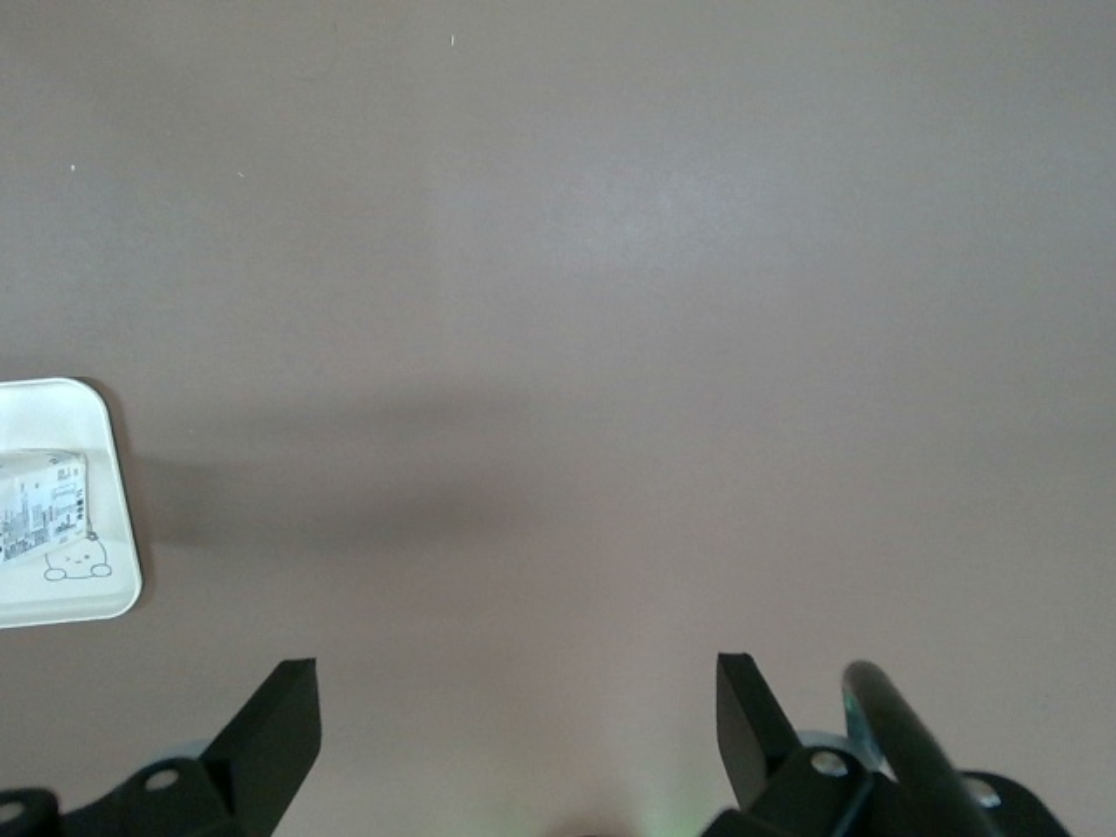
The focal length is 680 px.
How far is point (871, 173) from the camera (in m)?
0.565
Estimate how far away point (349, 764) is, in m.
0.650
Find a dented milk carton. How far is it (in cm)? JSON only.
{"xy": [44, 515], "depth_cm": 56.3}
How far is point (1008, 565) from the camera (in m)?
0.635
